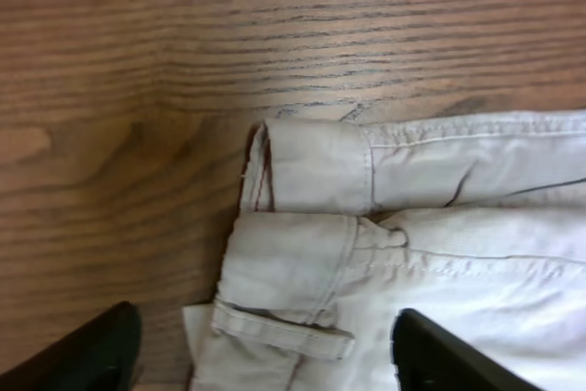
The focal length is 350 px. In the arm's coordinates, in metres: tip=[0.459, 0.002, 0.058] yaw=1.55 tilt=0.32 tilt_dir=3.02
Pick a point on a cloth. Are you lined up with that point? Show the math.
Cloth: pixel (493, 259)
Going straight down, the gripper lands at: (263, 263)
Offset right in the image ≈ 0.096 m
Offset up in the image ≈ 0.002 m
Image right, in the arm's axes = (cos(yaw), sin(yaw)) = (cos(1.55), sin(1.55)) = (0.021, 1.000)
Image up, in the arm's axes = (-sin(yaw), cos(yaw)) = (-1.000, 0.021)
Move = offset right · image right + offset up · image up = 0.096 · (0.021, 1.000) + 0.002 · (-1.000, 0.021) = (0.000, 0.096) m
Goal = tip + move = (0.459, 0.002) + (0.000, 0.096) = (0.459, 0.098) m
Length of the move = √(0.000² + 0.096²) = 0.096 m
Lined up (within 0.02 m)? 0.096 ≥ 0.02, so no
